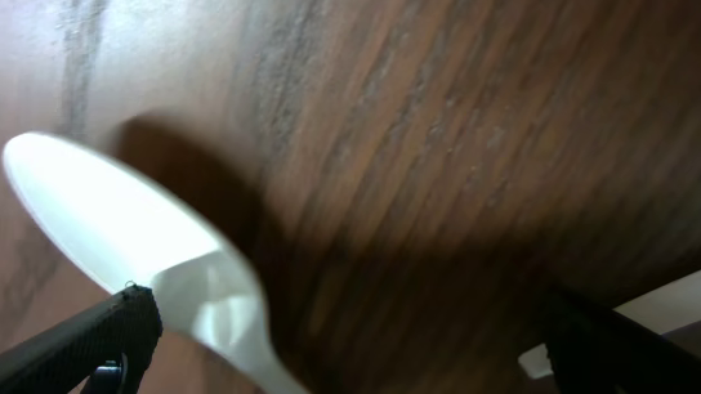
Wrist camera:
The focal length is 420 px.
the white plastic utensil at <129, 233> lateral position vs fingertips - left: 4.4 centimetres
